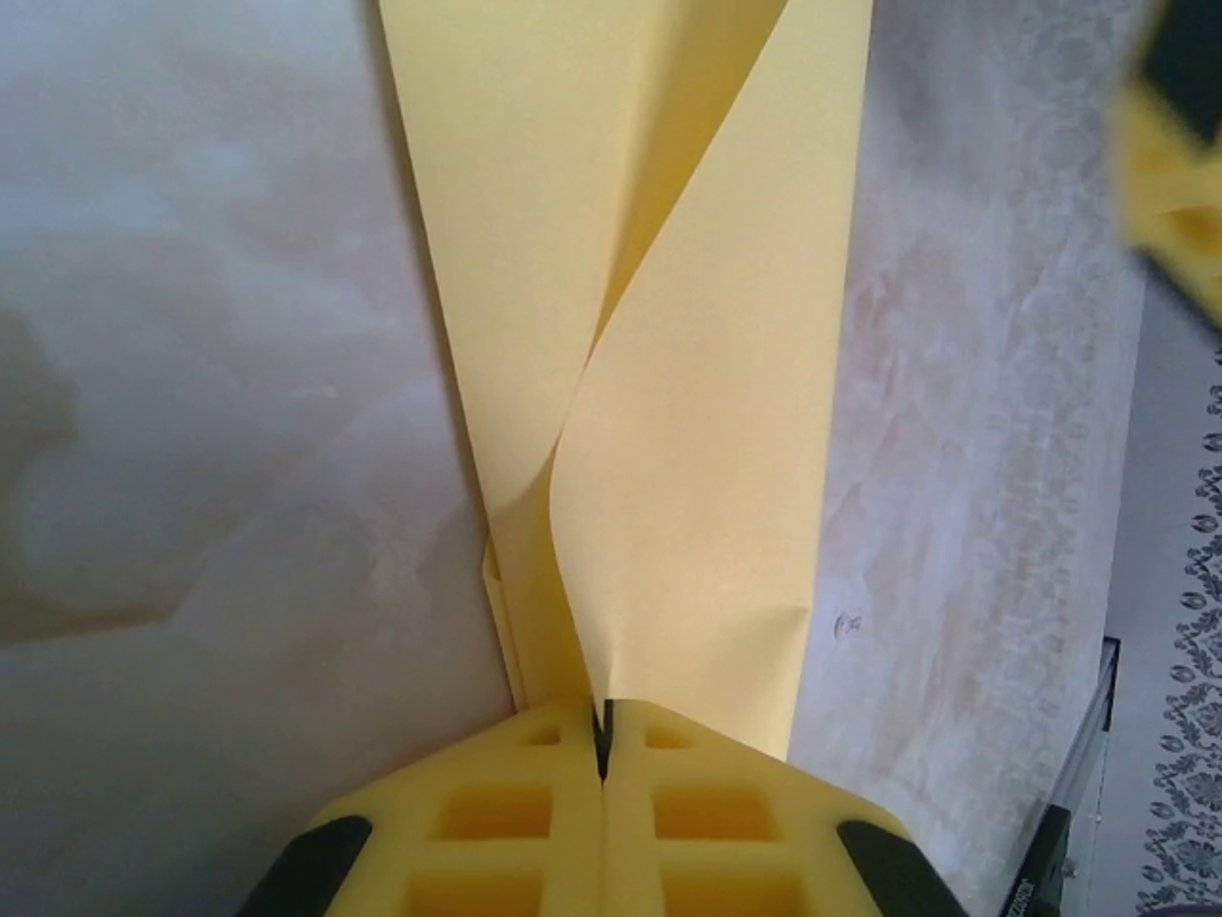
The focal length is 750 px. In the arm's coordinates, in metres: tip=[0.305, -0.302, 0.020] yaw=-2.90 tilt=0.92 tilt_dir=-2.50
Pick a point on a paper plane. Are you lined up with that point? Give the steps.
Paper plane: pixel (705, 476)
Where the gripper would land, going straight down: (571, 725)
Error right in the image ≈ 0.018 m
Error up in the image ≈ 0.032 m
Image right, in the arm's axes = (cos(yaw), sin(yaw)) = (cos(-2.90), sin(-2.90)) = (-0.971, -0.239)
Image up, in the arm's axes = (-sin(yaw), cos(yaw)) = (0.239, -0.971)
Move = error right * image right + error up * image up = 0.018 * (-0.971, -0.239) + 0.032 * (0.239, -0.971) = (-0.010, -0.035) m
Goal = tip + move = (0.305, -0.302) + (-0.010, -0.035) = (0.295, -0.337) m
Length of the move = sqrt((-0.010)^2 + (-0.035)^2) = 0.036 m
Lined up (within 0.02 m)? 0.036 >= 0.02, so no
